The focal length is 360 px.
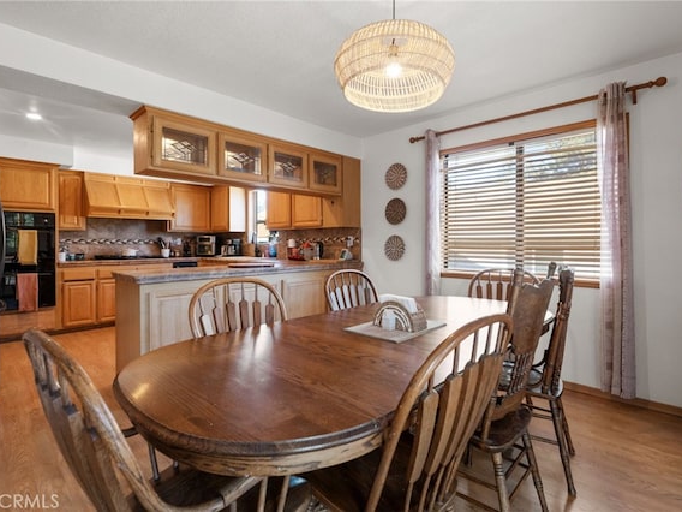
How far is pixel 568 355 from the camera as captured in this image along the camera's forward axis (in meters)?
2.80

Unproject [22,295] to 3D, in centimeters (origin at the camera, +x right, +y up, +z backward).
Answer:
(-373, -46, -431)

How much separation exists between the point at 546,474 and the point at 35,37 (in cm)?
378

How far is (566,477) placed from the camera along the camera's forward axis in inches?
65.5

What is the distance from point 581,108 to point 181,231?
5.77 metres

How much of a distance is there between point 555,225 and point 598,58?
121 centimetres

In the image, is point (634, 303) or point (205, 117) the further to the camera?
point (205, 117)

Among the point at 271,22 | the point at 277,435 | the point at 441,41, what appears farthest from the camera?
the point at 271,22

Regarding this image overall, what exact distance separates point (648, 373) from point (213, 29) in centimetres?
366

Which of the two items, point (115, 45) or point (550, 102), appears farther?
point (550, 102)

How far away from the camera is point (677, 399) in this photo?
7.74ft

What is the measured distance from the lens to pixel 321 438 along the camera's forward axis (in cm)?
77

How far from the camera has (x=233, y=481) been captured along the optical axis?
2.82ft

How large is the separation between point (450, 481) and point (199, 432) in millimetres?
704

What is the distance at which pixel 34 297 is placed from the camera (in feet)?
14.4

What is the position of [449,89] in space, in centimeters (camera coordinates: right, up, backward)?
(90, 138, -295)

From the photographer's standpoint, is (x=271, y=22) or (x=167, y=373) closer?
(x=167, y=373)

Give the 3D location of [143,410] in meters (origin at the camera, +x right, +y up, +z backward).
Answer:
(-0.48, -0.38, -0.89)

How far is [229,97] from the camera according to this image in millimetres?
3157

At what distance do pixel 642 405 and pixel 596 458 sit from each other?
3.16ft

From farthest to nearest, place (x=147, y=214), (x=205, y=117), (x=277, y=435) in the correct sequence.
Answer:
(x=147, y=214) > (x=205, y=117) > (x=277, y=435)

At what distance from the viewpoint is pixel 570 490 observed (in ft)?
5.31

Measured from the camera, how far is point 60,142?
444 centimetres
